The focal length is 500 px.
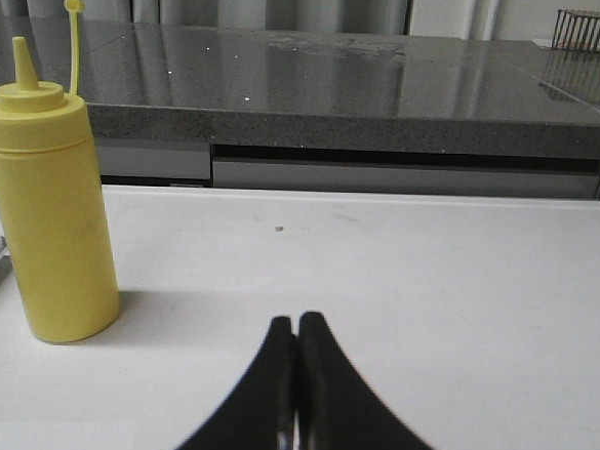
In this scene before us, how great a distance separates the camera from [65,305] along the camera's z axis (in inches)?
13.33

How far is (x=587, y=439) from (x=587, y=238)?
274 millimetres

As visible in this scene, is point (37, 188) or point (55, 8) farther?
point (55, 8)

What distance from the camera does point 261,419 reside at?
0.07 m

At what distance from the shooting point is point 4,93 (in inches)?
11.27

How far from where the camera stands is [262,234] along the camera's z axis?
0.51 metres

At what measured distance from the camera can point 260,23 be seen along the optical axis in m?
1.09

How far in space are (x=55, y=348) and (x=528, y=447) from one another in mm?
309

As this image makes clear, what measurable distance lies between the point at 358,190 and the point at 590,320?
0.28 meters

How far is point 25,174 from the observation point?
290 millimetres

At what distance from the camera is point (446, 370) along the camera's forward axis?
1.150 feet

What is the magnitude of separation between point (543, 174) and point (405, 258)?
23.6cm

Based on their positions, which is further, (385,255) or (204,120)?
(204,120)

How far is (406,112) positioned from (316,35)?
54.6cm

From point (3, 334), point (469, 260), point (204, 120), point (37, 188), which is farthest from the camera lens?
point (204, 120)

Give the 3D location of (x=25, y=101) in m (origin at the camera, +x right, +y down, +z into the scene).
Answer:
(-0.154, -0.069, 0.282)

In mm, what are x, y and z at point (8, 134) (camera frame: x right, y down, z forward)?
(-161, -50, 280)

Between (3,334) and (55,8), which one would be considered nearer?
(3,334)

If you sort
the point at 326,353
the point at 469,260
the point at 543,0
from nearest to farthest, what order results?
the point at 326,353, the point at 469,260, the point at 543,0

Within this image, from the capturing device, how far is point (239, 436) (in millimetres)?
69

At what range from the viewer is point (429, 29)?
3.565 ft

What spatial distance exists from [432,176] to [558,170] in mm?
148

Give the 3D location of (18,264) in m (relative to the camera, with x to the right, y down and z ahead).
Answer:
(-0.179, 0.025, 0.324)
